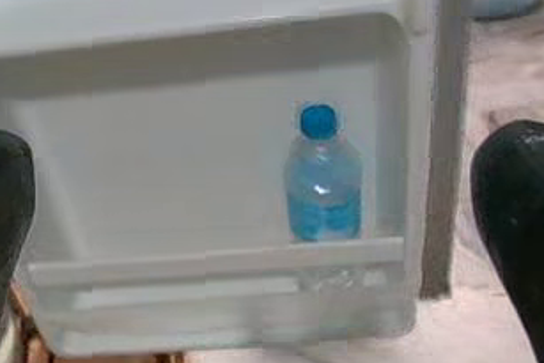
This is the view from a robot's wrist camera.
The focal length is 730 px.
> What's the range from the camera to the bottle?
I'd say 21.9 inches.
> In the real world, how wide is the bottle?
It measures about 2.4 inches.
